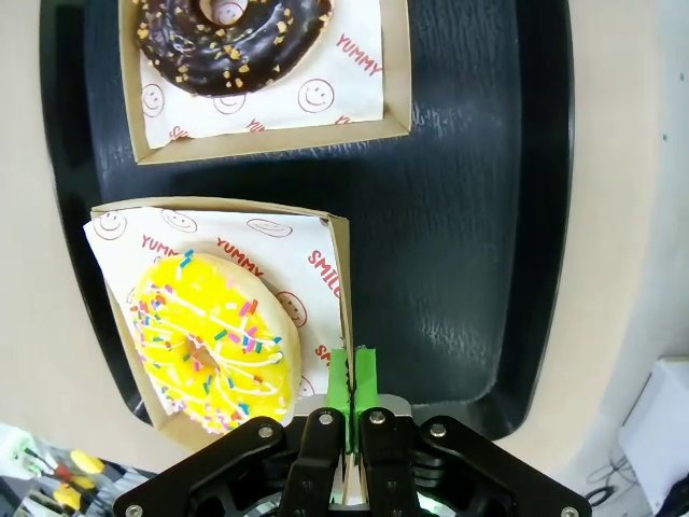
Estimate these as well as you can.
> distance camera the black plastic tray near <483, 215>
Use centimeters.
20.4 centimetres
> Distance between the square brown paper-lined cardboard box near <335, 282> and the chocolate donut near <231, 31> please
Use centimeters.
11.6 centimetres
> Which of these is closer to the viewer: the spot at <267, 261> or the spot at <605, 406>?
The spot at <267, 261>
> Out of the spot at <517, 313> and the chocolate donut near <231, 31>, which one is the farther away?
The spot at <517, 313>
